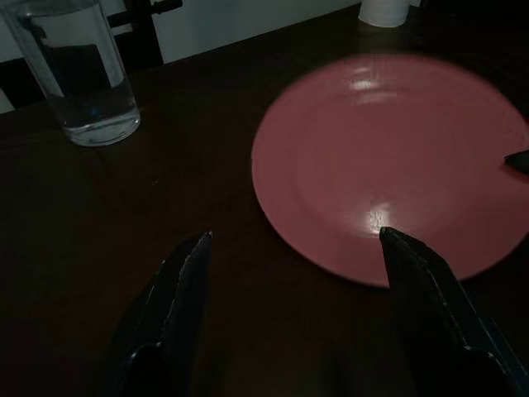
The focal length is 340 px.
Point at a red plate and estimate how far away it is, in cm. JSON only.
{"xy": [395, 141], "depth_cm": 28.0}
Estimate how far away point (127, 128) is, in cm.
32.9
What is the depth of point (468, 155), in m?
0.260
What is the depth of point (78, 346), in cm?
18.2
